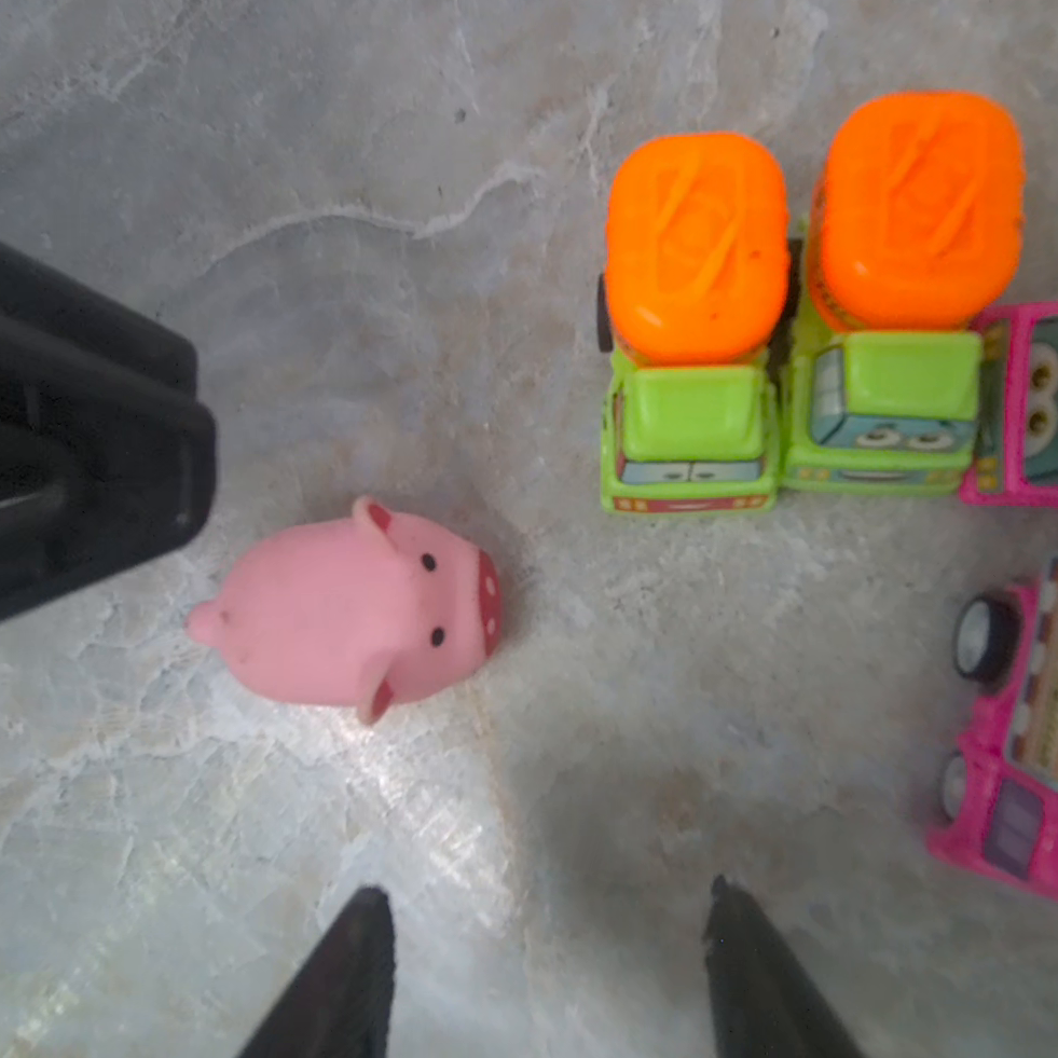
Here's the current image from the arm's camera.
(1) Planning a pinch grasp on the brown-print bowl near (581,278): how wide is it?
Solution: I can't spot any brown-print bowl.
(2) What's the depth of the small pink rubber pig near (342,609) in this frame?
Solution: Looks like 11.5 centimetres.
